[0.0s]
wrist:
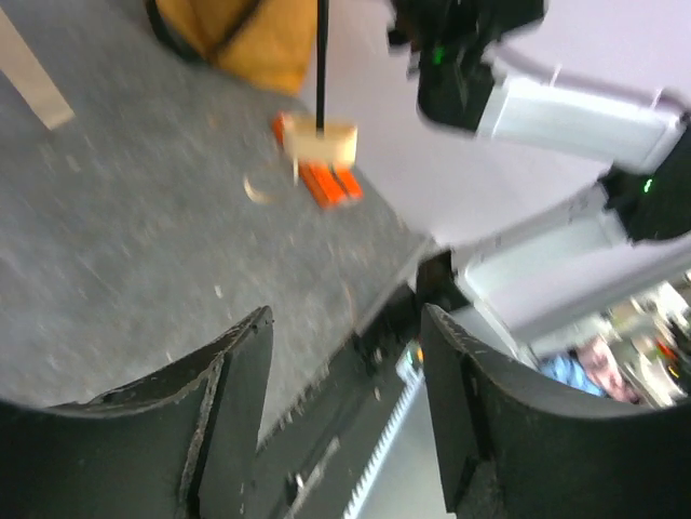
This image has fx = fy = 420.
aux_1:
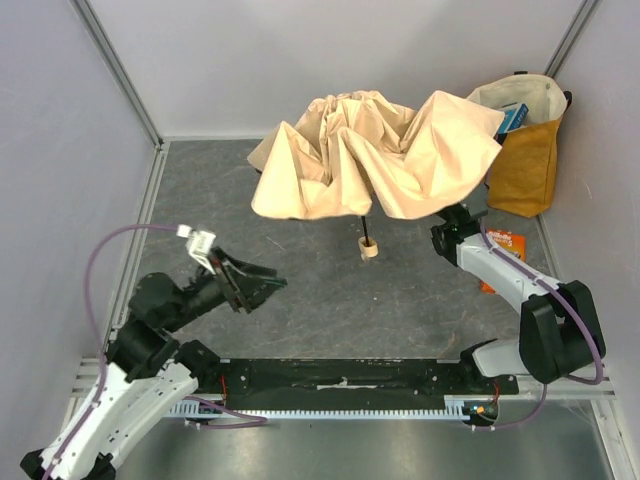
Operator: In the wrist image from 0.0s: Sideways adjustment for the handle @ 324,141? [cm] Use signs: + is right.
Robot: -1.7
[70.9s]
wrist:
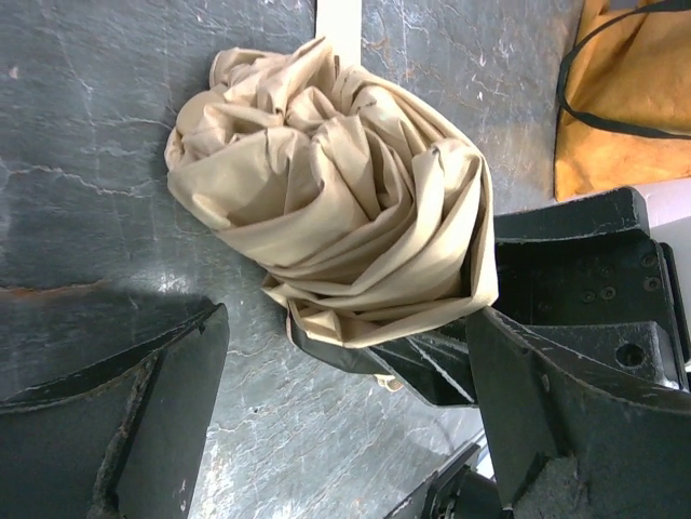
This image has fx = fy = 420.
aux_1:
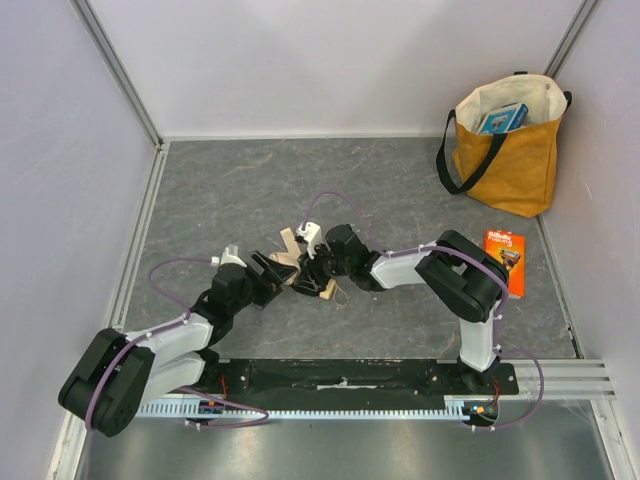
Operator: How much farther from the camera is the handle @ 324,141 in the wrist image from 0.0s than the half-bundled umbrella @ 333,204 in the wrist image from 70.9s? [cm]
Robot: 19.8
